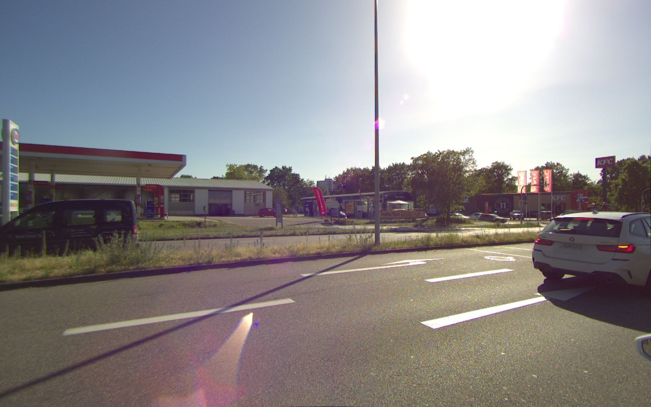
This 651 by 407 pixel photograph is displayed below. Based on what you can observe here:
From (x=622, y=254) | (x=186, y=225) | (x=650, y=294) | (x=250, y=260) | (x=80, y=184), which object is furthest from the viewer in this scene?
(x=80, y=184)

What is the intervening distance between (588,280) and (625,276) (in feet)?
4.45

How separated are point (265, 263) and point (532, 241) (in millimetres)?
6015

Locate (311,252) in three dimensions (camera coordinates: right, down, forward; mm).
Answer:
(-461, 1285, 9575)

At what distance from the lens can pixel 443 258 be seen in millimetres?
9431

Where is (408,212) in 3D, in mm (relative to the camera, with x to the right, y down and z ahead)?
(10115, 797, 42104)

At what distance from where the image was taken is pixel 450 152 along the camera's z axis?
38.0 m

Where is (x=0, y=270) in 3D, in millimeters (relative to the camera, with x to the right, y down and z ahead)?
(-5993, 1131, 6110)

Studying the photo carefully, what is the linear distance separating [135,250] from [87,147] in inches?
1027

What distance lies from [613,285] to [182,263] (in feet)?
29.4

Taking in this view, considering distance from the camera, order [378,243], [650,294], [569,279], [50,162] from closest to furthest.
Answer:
[650,294] → [569,279] → [378,243] → [50,162]

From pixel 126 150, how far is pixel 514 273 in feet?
103

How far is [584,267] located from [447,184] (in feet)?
110

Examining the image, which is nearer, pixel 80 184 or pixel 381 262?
pixel 381 262

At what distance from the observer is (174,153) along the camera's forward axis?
31.2m

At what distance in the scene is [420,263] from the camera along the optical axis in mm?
8794

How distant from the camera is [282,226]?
2342 centimetres

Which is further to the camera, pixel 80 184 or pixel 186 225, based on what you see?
pixel 80 184

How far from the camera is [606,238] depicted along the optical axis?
566 centimetres

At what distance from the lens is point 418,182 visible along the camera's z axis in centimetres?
3785

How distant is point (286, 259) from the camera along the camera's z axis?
8.91m

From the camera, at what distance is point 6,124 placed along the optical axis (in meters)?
19.0

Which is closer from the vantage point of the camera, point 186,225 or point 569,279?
point 569,279
